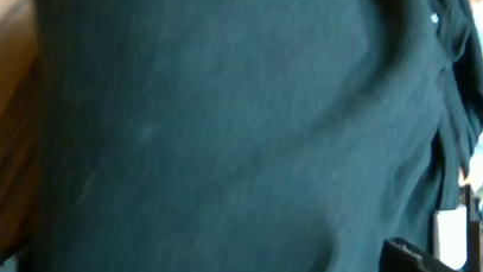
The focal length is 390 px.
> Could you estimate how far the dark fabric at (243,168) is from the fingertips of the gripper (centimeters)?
Straight-line range from the fingertips to the dark fabric at (243,168): 2 centimetres.
